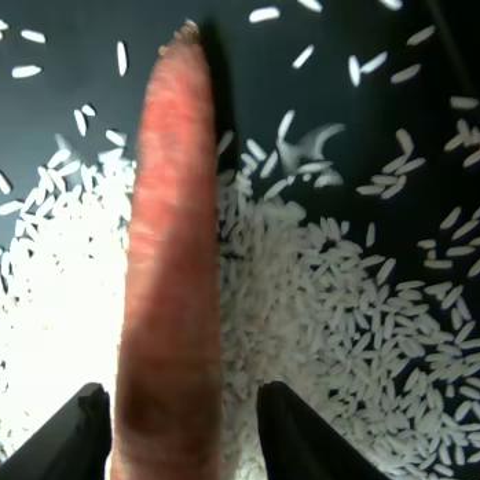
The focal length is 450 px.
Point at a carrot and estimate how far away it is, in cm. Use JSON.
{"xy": [168, 396], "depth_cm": 9.3}
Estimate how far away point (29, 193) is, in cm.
11.4
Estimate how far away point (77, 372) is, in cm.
12.3
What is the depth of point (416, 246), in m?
0.112
